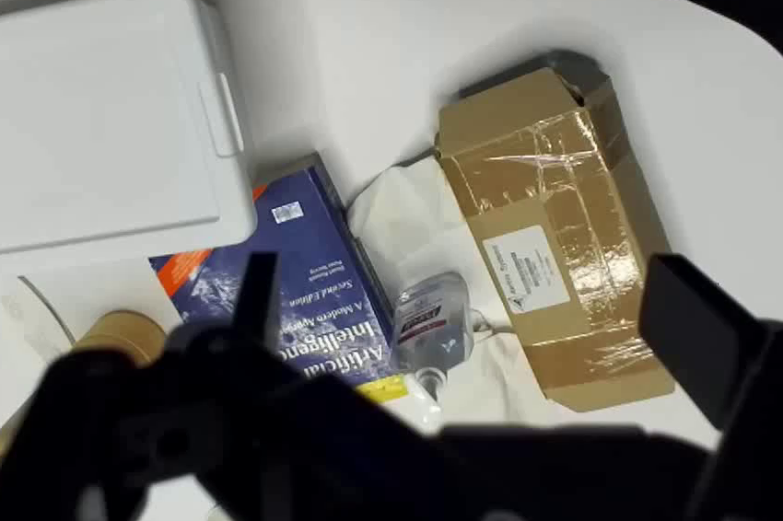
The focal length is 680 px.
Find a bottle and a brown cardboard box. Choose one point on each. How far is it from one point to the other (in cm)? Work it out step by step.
Bottle: pixel (434, 331), depth ≈ 56.3 cm
Brown cardboard box: pixel (532, 143), depth ≈ 53.5 cm
Offset across the image ≈ 17.2 cm
Depth offset = 56.3 - 53.5 = 2.8 cm
Straight-line distance = sqrt(offset across the image^2 + depth offset^2) = sqrt(17.2^2 + 2.8^2) = 17.4 cm
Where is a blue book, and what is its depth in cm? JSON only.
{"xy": [332, 341], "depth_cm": 63.9}
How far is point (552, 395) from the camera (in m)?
0.62
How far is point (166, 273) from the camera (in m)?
0.63
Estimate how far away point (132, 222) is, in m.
0.53
